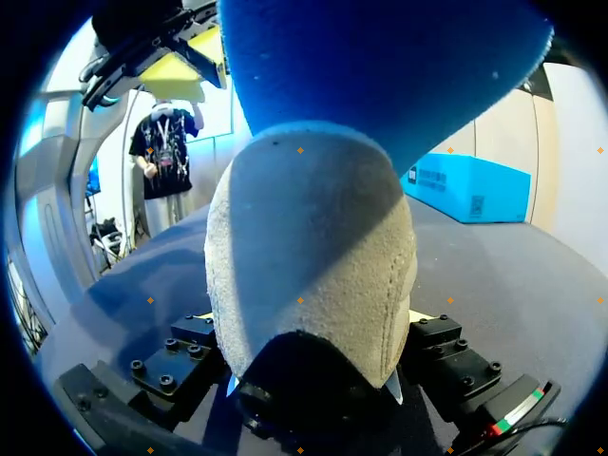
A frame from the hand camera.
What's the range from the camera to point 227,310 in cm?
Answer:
5.6 cm
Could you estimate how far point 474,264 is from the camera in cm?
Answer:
19.6 cm
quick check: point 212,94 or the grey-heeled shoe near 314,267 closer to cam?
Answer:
The grey-heeled shoe near 314,267
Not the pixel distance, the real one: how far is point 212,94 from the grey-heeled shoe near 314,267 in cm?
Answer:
218.1 cm
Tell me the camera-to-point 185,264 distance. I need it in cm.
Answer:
22.2 cm
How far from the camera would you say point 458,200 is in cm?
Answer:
34.5 cm
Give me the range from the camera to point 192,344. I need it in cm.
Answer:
6.3 cm
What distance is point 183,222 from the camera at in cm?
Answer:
39.8 cm
